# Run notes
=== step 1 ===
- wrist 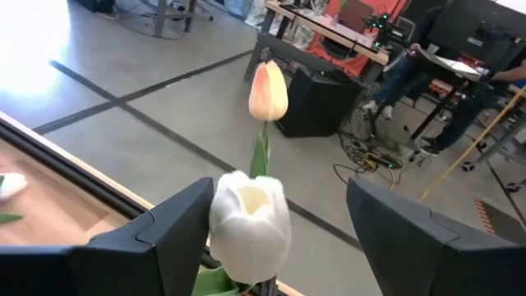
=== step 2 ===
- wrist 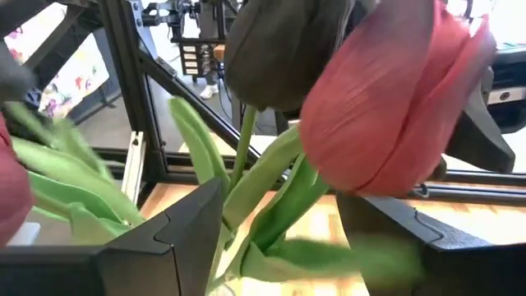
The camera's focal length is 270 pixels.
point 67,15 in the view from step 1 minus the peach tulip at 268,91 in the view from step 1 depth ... 238cm
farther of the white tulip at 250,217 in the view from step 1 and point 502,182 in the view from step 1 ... Point 502,182 in the view from step 1
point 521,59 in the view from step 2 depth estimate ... 17cm
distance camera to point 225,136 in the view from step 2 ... 41cm
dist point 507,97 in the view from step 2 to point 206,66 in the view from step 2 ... 149cm
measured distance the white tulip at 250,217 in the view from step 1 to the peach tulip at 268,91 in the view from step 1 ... 14cm
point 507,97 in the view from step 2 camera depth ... 18cm
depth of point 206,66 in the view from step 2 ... 152cm
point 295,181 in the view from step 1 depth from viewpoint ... 197cm
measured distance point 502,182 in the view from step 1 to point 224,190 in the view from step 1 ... 451cm
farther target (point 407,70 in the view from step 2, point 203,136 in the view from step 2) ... Point 203,136 in the view from step 2
